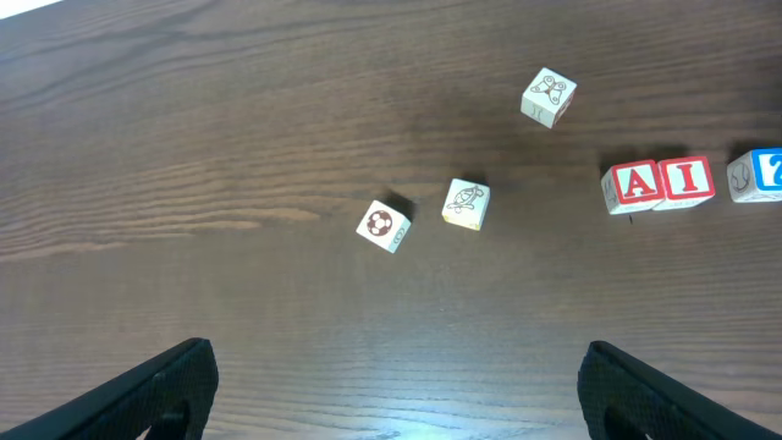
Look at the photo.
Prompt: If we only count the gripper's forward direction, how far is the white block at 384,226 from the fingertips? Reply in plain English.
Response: Still 210mm.

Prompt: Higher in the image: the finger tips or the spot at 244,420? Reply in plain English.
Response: The finger tips are higher in the image.

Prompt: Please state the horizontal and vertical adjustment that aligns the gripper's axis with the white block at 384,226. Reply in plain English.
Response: It's 8mm to the left and 71mm down in the gripper's frame.

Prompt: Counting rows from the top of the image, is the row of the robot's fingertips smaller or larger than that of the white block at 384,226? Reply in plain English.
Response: The row number is larger for the robot's fingertips.

